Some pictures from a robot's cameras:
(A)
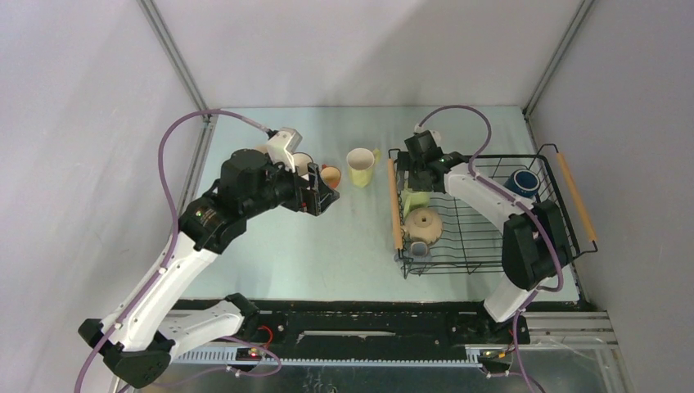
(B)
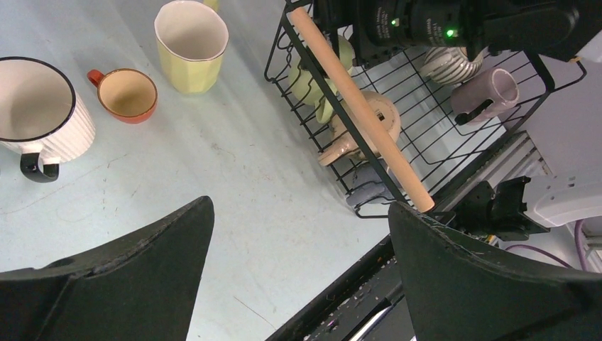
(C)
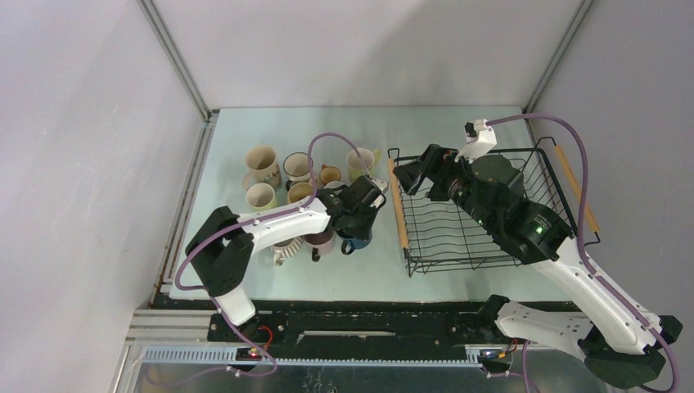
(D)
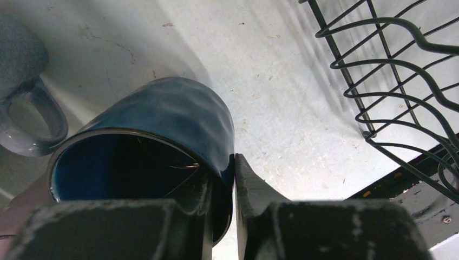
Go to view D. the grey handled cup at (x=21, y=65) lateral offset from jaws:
left by 11.3 centimetres
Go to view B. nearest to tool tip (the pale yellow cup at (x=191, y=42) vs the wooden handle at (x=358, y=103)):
the wooden handle
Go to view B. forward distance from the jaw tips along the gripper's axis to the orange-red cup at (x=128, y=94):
25.5 centimetres
